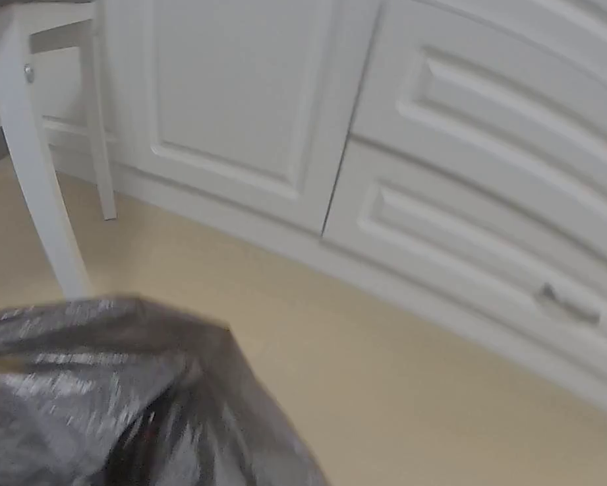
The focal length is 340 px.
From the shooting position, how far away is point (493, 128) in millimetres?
389

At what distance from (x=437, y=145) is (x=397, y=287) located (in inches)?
9.91

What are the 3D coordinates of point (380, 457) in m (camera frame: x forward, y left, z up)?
(0.372, -0.104, -0.267)

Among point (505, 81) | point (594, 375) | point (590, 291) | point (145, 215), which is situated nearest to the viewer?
point (505, 81)

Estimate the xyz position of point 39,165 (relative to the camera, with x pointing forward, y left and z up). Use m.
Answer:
(0.231, 0.202, 0.073)

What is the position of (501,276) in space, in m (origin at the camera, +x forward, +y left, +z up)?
(0.480, -0.299, -0.037)

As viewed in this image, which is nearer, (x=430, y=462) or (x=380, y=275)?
(x=430, y=462)

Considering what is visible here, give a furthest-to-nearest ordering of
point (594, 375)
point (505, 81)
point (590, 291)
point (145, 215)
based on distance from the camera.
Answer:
point (145, 215), point (594, 375), point (590, 291), point (505, 81)

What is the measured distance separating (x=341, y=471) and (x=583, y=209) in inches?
17.83

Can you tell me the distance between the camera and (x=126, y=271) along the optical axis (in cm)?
55.4

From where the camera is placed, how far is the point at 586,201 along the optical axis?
0.369 meters

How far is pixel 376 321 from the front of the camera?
1.844 feet

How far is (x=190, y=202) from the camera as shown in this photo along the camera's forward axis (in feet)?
2.180

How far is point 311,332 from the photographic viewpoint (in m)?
0.517

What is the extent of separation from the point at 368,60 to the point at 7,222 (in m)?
0.760

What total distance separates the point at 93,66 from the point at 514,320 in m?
0.789

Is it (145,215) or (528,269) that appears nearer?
(528,269)

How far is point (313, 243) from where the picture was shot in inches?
23.86

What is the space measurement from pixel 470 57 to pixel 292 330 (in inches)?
17.00

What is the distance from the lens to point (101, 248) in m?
0.590

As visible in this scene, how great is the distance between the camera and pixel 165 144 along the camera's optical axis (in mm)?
610

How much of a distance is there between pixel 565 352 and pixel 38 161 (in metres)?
0.742

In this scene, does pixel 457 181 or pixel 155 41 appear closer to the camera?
pixel 457 181
